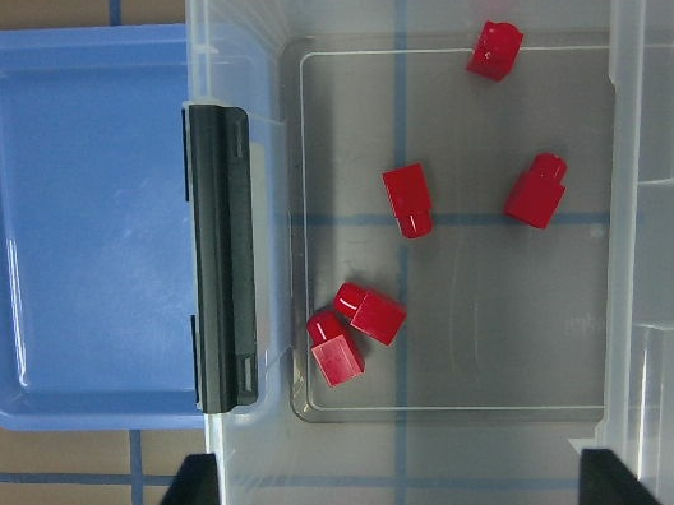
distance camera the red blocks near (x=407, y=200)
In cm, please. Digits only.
47

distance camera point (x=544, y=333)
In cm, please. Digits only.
51

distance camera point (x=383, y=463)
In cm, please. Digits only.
53

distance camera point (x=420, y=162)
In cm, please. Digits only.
50

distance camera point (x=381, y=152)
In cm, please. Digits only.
50

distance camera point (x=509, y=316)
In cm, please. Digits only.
51

